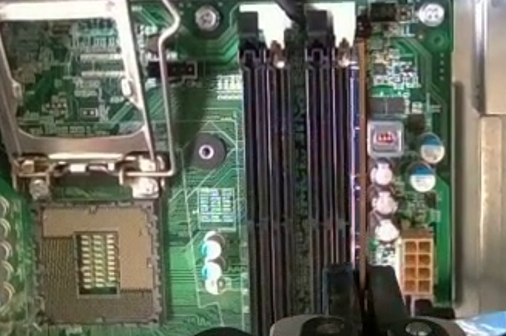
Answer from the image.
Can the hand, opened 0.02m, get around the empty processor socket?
no
